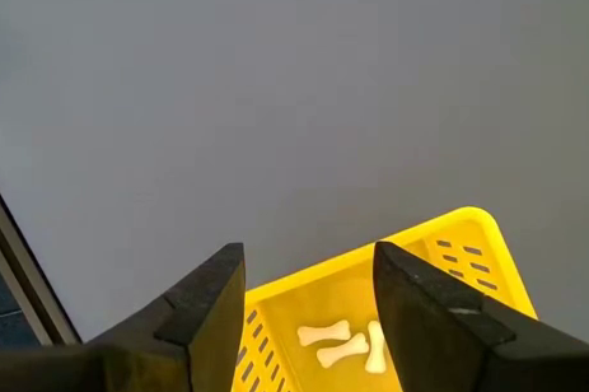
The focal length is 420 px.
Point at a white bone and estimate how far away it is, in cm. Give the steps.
Pixel: (356, 346)
Edge pixels: (320, 360), (366, 341)
Size in the image = sqrt((366 - 320)^2 + (360 - 341)^2) = 50 px
Actual size ≈ 2.4 cm
Distance = focal length * actual size / size in the image = 420 * 2.4 / 50 = 20.2 cm
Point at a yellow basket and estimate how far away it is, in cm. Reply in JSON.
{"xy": [285, 390], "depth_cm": 19.7}
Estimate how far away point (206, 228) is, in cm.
21.0
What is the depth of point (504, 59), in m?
0.189
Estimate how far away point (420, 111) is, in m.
0.194
